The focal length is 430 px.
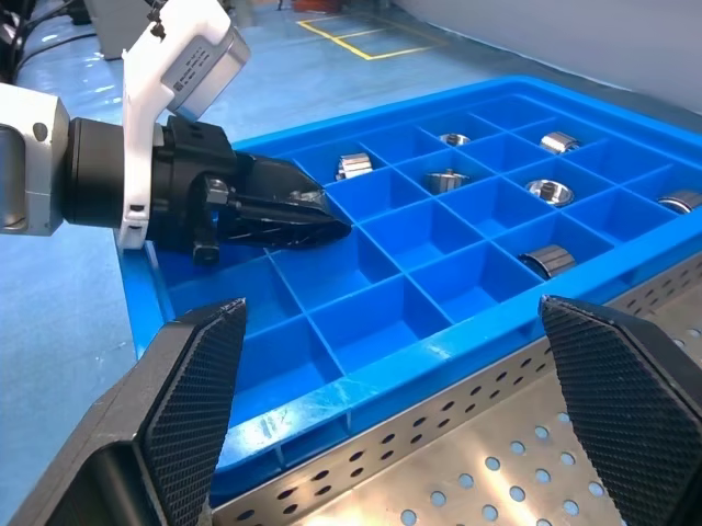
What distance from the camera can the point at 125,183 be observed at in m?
0.193

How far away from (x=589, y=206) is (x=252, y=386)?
0.765 ft

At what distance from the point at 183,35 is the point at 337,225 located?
12.4 centimetres

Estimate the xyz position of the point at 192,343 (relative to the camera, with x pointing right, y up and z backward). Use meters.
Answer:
(-0.027, -0.014, -0.076)

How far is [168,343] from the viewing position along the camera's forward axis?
0.075m

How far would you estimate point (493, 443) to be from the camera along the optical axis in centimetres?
20.0

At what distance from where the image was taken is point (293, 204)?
24.1cm

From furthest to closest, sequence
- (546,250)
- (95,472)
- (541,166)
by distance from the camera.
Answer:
(541,166) > (546,250) > (95,472)

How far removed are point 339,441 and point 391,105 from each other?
28.0 centimetres

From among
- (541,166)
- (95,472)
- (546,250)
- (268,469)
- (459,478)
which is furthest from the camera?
(541,166)

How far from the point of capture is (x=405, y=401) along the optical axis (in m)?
0.170

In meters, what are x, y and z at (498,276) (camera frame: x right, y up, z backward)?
(0.086, -0.008, -0.242)

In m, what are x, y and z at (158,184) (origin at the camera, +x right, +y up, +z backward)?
(-0.087, 0.036, -0.201)

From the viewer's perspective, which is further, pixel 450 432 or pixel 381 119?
pixel 381 119

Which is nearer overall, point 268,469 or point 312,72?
point 268,469

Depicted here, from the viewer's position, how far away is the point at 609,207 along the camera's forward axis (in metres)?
0.282

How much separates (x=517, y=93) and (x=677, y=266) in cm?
22.5

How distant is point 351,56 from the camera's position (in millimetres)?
709

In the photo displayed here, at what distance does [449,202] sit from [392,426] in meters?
0.170

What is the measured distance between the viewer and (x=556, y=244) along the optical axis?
0.819 ft

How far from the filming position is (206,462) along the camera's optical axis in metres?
0.077

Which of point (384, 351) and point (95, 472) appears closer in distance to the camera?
point (95, 472)

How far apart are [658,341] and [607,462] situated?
0.024 m
